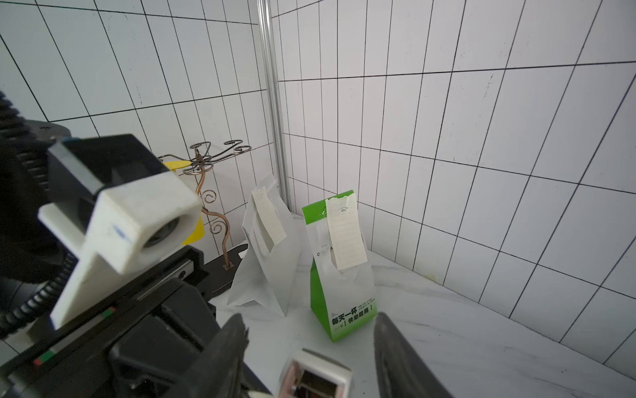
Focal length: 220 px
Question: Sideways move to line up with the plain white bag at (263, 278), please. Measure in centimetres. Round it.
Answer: left by 10

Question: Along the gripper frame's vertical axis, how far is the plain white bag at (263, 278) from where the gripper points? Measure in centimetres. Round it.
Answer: down by 28

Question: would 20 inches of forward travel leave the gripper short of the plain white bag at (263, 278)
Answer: no

